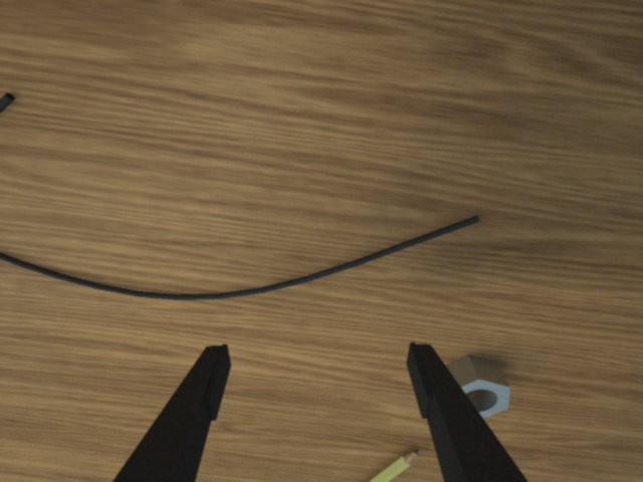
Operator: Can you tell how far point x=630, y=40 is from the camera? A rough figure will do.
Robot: Depth: 11 cm.
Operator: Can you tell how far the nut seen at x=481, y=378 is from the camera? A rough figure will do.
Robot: Depth: 18 cm.
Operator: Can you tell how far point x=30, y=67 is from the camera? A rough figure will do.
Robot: Depth: 13 cm.
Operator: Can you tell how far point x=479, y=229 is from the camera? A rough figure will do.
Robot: Depth: 15 cm.
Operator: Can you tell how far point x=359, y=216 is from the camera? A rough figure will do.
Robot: Depth: 15 cm.
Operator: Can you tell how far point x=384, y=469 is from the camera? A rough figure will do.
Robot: Depth: 25 cm.
